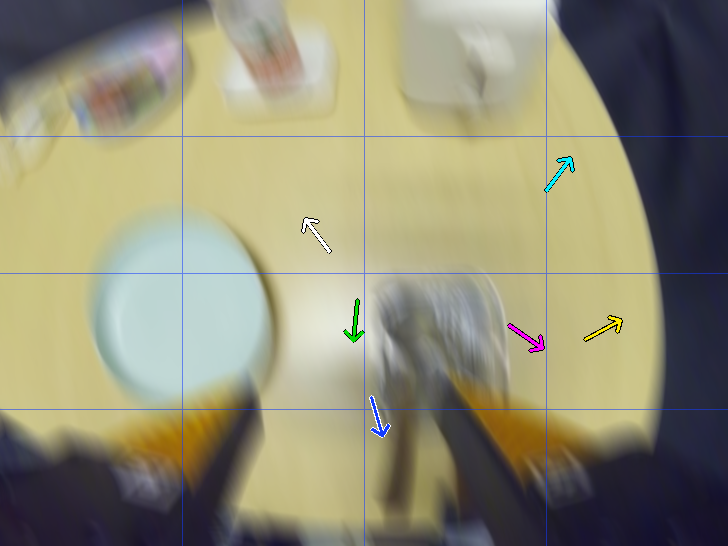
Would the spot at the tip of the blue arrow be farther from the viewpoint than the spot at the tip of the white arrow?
No.
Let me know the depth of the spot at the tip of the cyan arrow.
32.7 centimeters.
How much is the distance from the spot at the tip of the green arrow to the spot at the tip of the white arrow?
13.8 centimeters.
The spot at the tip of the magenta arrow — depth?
29.6 centimeters.
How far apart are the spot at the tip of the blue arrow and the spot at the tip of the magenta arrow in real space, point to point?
16.9 centimeters.
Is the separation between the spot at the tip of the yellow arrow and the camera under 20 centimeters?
No.
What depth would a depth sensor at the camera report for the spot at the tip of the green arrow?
31.1 centimeters.
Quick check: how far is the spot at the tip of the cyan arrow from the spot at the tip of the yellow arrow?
20.6 centimeters.
